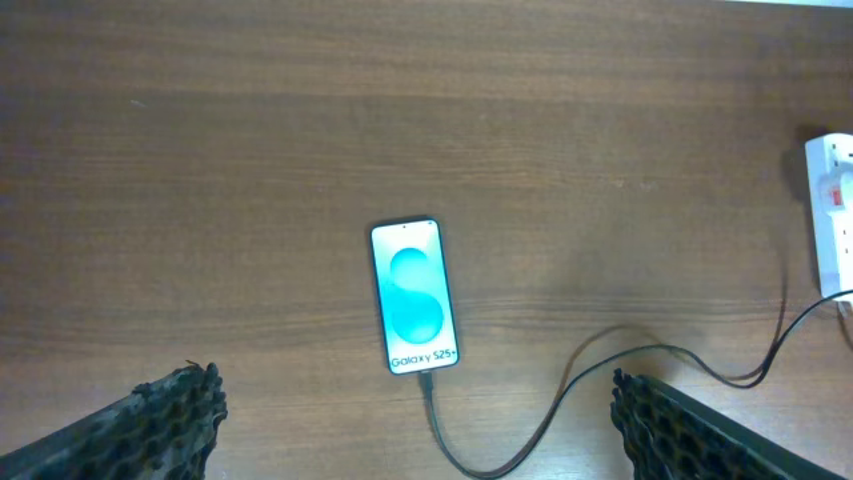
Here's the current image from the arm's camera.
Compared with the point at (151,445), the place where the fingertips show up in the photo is higher.
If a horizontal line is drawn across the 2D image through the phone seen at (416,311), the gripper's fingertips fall below it.
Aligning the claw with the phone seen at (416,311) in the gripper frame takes 1.1 centimetres left and 19.8 centimetres down.
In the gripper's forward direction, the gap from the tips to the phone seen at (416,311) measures 31.1 centimetres.
